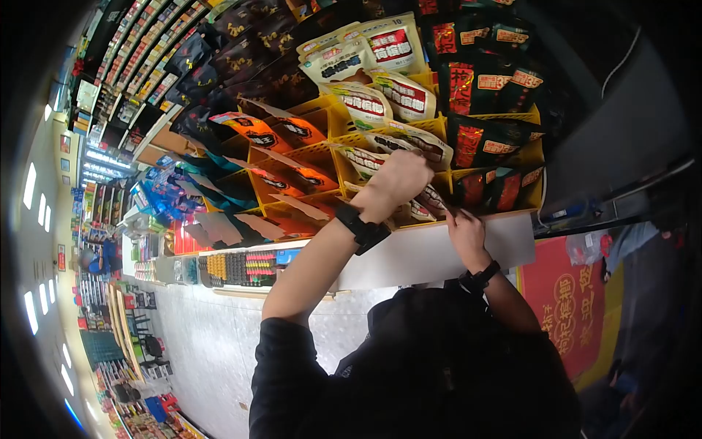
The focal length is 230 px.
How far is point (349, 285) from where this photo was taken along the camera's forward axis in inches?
25.11

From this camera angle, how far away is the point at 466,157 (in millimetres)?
442

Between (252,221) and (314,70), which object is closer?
(314,70)

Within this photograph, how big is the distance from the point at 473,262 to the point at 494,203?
0.18 m

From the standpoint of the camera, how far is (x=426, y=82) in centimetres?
43.3

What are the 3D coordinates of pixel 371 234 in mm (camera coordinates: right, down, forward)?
(18, 18, 332)

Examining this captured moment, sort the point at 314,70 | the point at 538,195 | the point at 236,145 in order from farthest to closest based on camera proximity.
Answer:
the point at 236,145 → the point at 538,195 → the point at 314,70

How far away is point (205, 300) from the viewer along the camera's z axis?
2052 mm

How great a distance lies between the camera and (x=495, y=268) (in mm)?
396

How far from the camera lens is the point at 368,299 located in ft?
4.83

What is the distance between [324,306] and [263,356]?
4.547 ft

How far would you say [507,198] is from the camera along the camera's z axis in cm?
45.1

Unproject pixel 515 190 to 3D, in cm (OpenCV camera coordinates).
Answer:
(35.7, -7.2, 42.1)

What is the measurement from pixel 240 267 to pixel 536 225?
60.76 inches

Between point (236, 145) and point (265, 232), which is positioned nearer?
point (265, 232)

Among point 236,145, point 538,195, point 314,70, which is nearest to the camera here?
point 314,70

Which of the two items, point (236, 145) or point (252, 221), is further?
point (236, 145)

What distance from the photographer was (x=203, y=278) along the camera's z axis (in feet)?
2.51

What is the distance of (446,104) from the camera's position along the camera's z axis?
0.41 m

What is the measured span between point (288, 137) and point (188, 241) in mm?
688

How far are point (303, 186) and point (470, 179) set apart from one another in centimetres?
43.6

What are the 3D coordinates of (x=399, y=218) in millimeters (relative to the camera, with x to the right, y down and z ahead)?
(106, -8, 594)

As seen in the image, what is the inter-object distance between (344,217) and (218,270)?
649 millimetres
